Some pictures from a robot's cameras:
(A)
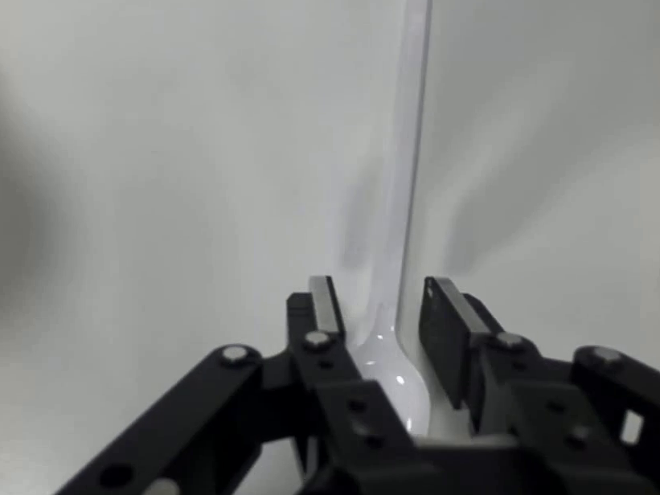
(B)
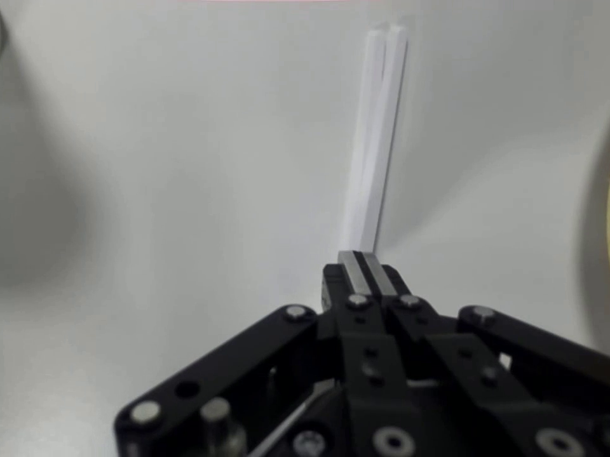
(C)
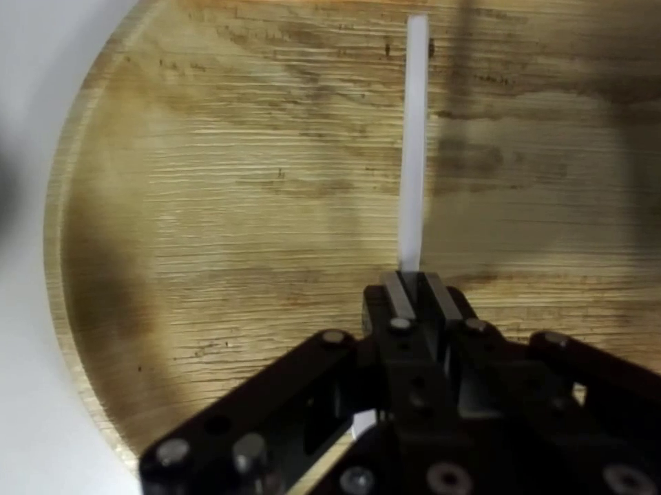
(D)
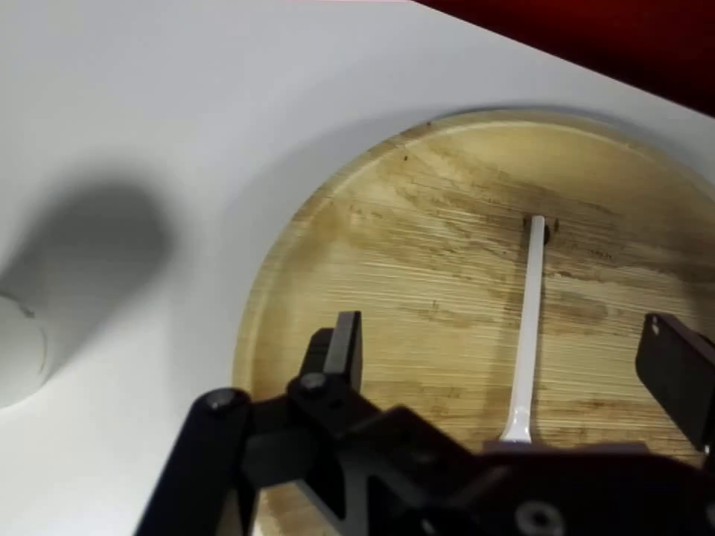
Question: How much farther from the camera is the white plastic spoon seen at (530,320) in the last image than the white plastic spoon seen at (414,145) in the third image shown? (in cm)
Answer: 8.6cm.

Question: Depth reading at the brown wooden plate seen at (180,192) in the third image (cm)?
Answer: 19.4cm.

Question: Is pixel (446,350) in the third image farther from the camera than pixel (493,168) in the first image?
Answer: No.

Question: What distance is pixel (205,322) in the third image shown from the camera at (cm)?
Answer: 19.8cm.

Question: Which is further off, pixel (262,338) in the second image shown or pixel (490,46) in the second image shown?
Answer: Pixel (490,46) in the second image shown.

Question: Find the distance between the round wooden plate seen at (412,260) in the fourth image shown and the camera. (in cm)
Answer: 25.8cm.

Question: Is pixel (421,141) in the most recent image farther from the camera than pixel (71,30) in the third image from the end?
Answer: Yes.

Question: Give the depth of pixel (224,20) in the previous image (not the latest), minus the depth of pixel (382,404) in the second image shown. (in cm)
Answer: 10.3cm.

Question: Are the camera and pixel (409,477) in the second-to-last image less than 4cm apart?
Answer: No.

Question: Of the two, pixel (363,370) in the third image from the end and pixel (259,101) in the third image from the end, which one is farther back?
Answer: Pixel (259,101) in the third image from the end.

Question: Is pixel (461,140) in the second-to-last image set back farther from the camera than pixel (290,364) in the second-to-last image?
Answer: Yes.

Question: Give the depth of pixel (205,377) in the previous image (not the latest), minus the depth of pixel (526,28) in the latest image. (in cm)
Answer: -14.3cm.

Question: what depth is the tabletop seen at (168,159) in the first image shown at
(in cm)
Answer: 16.6cm.

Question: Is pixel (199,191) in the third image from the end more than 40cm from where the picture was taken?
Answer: No.

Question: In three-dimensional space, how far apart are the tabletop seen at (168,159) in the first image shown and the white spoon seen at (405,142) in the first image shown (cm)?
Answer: 7.3cm.

